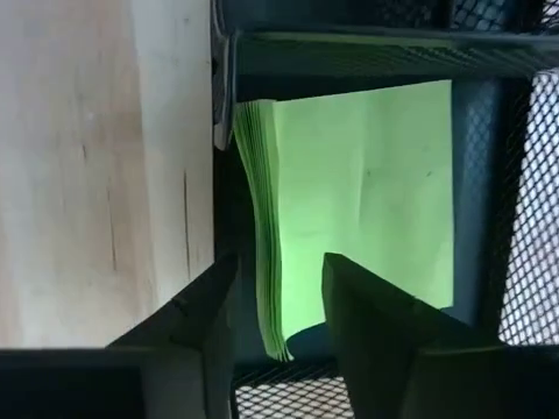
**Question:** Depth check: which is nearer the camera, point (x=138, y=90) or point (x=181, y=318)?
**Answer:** point (x=181, y=318)

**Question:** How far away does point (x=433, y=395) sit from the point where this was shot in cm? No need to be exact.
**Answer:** 6 cm

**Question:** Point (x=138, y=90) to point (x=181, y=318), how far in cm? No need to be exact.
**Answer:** 7 cm

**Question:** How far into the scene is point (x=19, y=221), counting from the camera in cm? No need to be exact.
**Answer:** 11 cm

